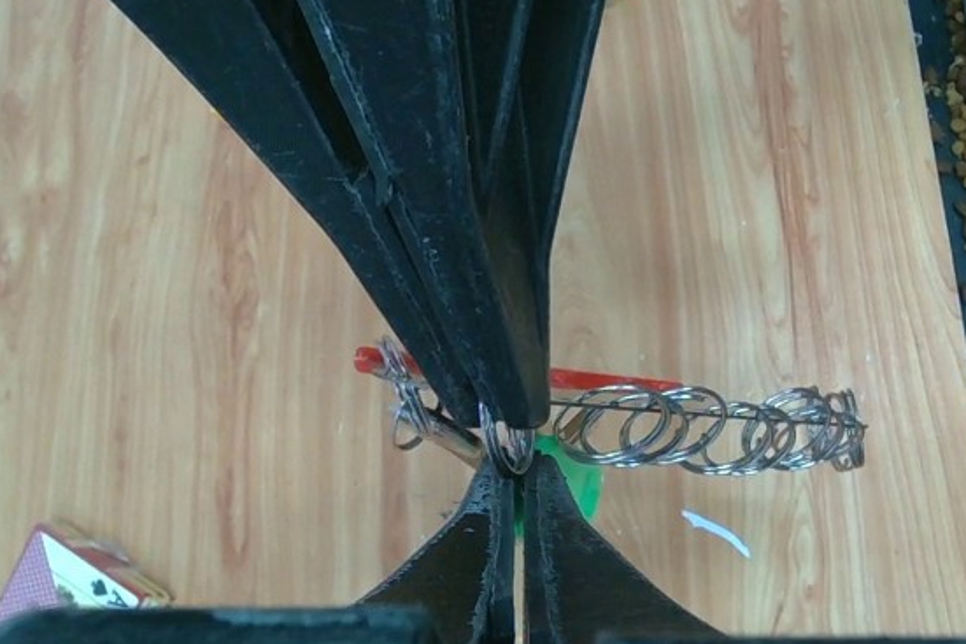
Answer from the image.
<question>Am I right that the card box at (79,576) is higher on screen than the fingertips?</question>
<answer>No.</answer>
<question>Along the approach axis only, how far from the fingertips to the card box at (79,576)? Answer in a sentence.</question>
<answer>Along the gripper's pointing direction, the card box at (79,576) lies ahead of the fingertips by 9 centimetres.</answer>
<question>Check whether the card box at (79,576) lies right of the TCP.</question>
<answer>No.</answer>
